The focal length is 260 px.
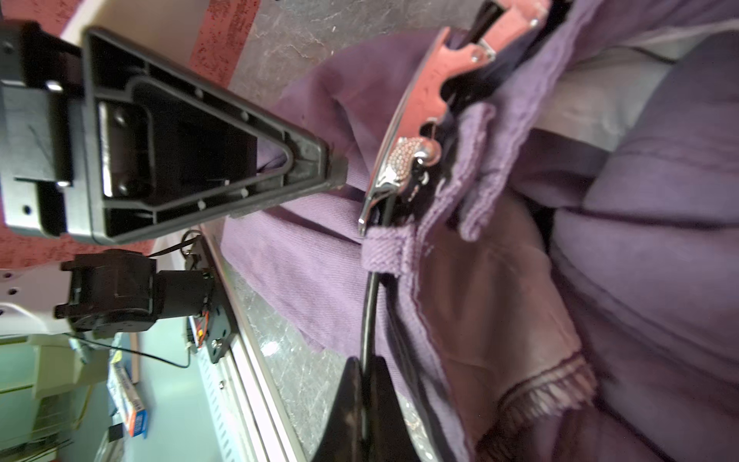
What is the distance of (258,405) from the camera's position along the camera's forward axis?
11.99 inches

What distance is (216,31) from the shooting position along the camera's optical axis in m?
0.49

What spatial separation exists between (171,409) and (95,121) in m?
0.56

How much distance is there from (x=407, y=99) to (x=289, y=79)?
13.59 inches

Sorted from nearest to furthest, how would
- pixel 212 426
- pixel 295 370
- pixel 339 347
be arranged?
pixel 339 347 → pixel 295 370 → pixel 212 426

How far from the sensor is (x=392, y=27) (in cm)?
25.6

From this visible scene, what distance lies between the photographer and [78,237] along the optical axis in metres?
0.09

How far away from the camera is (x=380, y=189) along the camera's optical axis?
8.2cm

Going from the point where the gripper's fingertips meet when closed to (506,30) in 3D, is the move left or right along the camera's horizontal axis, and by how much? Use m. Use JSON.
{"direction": "right", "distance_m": 0.038}

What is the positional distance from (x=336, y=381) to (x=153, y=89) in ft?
0.77

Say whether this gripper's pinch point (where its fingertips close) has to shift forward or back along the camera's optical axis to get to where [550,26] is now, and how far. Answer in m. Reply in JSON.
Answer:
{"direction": "back", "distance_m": 0.025}

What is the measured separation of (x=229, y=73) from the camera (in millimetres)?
533

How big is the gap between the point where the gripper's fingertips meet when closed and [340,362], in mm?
159

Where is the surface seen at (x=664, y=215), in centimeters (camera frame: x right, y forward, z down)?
(9.4, 8.1, -0.4)

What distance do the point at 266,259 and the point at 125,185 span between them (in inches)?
6.81

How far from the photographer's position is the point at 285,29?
1.277ft

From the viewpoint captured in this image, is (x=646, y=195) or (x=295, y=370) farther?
(x=295, y=370)

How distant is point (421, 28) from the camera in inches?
9.21

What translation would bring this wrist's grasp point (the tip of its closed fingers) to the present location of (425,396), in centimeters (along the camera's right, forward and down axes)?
(1.9, -1.4, -0.1)

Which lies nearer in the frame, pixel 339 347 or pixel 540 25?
pixel 540 25

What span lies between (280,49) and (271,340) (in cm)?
38.4

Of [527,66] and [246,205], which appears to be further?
[246,205]

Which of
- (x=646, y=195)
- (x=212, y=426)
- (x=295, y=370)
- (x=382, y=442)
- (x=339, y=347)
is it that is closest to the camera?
(x=382, y=442)

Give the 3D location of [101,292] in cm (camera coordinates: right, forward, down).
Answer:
(-29.7, 29.1, 6.8)

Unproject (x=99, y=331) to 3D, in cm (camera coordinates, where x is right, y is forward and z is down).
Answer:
(-29.6, 28.8, 10.8)

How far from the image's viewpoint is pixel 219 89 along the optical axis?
9.3 centimetres

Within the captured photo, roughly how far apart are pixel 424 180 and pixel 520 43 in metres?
0.04
